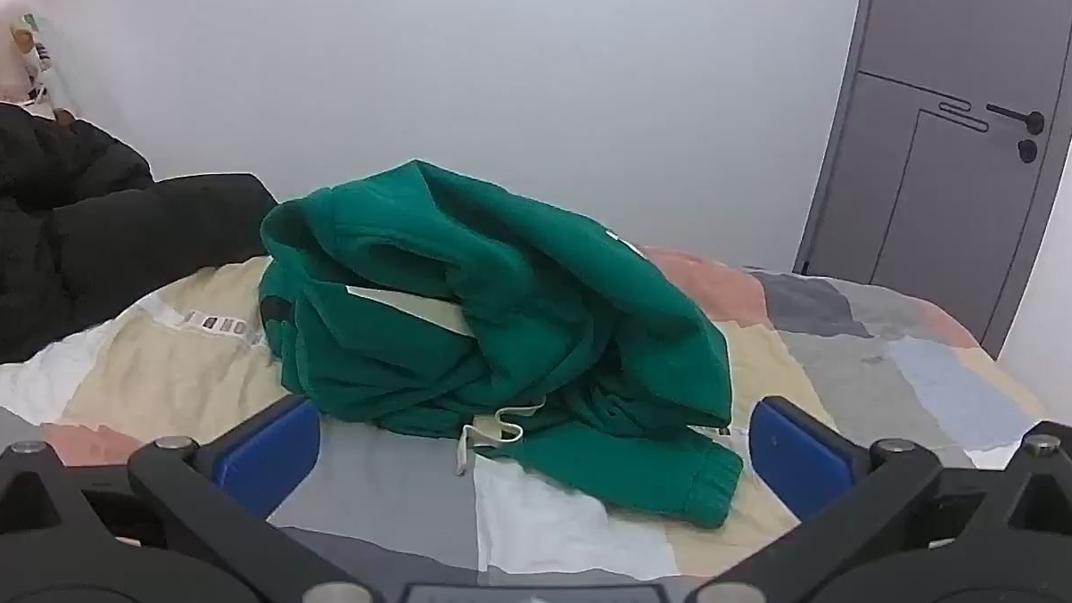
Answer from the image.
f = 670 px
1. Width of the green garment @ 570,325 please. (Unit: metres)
0.190 m
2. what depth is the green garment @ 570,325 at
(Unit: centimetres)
58.3 cm
